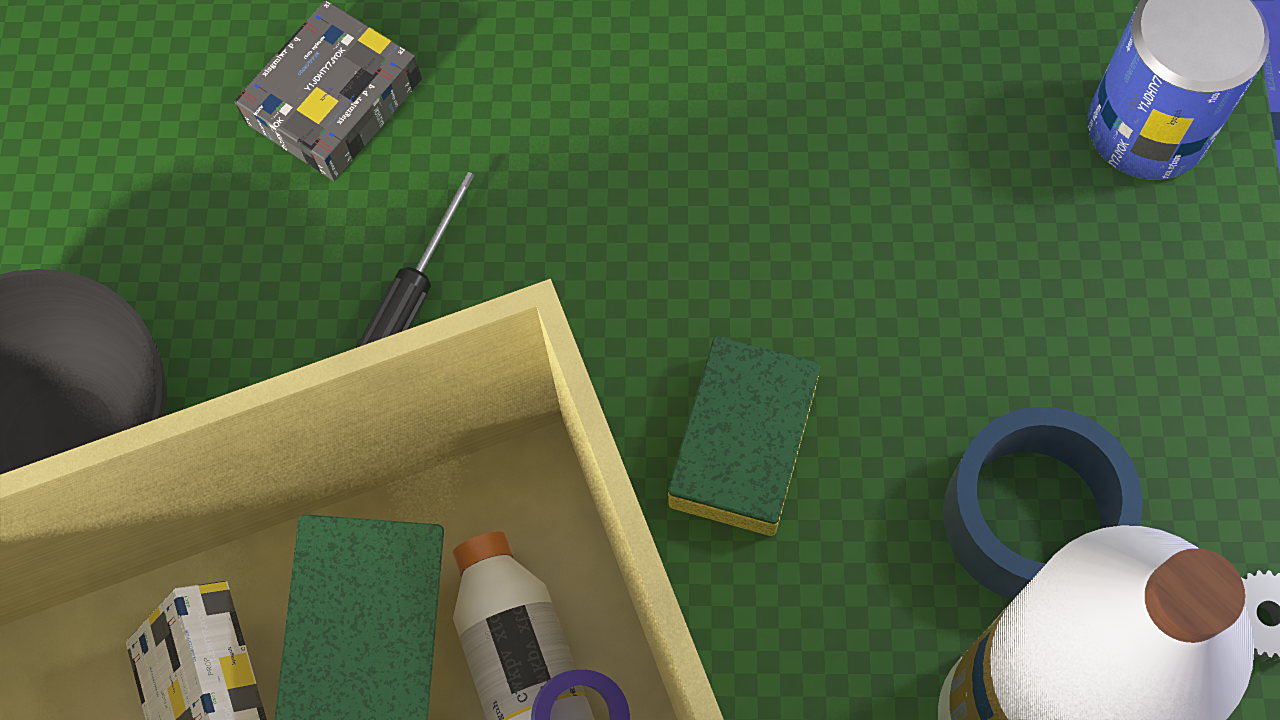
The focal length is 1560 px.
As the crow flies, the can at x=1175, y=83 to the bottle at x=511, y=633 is 45.9 centimeters.
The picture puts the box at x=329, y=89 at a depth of 94.4 centimeters.
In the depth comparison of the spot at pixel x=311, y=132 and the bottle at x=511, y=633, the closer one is the bottle at x=511, y=633.
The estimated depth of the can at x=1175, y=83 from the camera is 84.1 centimeters.
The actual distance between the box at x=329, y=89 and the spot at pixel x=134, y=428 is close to 30.1 centimeters.
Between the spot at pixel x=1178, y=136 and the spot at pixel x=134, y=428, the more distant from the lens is the spot at pixel x=1178, y=136.
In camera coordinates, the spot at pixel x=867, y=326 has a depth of 91.1 centimeters.
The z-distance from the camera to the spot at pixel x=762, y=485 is 84.4 centimeters.
